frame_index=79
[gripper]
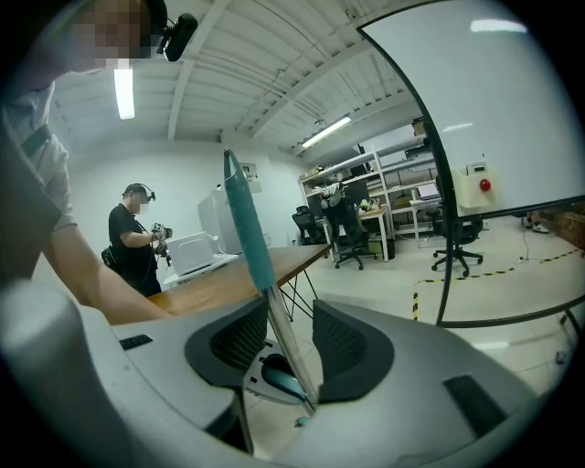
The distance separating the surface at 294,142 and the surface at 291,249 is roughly 3.44 m.
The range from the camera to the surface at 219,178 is 2.11 m.
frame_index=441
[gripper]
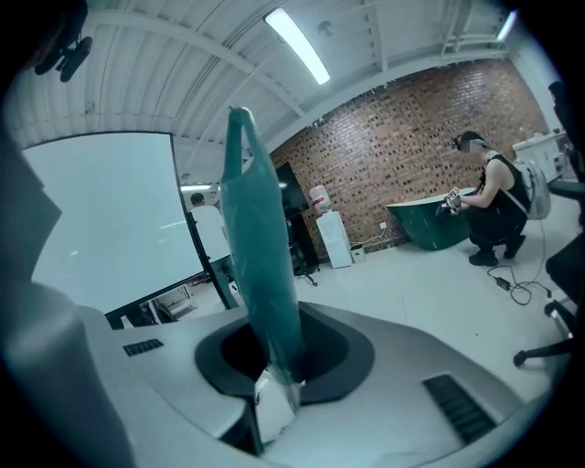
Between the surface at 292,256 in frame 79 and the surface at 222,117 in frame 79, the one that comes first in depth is the surface at 292,256 in frame 79.
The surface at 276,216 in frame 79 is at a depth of 2.75 m.
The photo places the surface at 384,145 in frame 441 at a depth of 1.58 m.
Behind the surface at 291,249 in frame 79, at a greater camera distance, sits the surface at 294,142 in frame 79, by 2.34 m.
